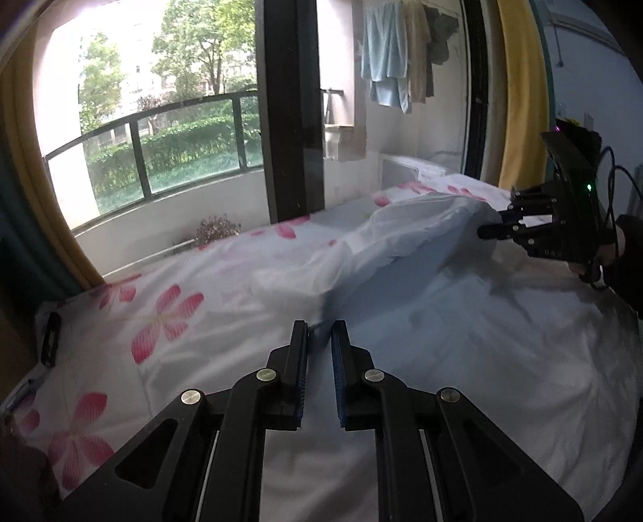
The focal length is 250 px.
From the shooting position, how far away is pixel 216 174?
5.212ft

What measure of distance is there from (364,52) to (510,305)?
5.631 feet

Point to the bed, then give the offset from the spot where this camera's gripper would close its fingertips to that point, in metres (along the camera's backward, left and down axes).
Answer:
(161, 313), offset (-0.092, 0.167, 0.019)

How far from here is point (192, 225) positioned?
4.980 ft

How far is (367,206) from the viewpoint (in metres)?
0.435

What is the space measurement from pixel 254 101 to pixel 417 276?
1.805 m

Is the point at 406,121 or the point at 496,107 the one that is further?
the point at 406,121

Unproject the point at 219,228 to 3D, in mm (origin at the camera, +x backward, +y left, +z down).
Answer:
(-1549, 660, -230)

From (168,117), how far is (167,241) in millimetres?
854

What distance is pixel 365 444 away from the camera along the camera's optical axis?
123 mm

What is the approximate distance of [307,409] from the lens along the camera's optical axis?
14.4 centimetres

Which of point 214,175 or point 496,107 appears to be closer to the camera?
point 496,107

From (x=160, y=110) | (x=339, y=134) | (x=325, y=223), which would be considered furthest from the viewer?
(x=339, y=134)

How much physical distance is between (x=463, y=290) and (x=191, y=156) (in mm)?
1750

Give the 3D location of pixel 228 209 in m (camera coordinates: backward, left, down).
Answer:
(-1.629, 0.632, -0.374)

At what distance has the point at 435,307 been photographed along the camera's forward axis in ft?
0.694

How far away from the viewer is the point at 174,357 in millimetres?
179

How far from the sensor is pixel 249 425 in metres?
0.053

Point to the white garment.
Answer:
[422,241]
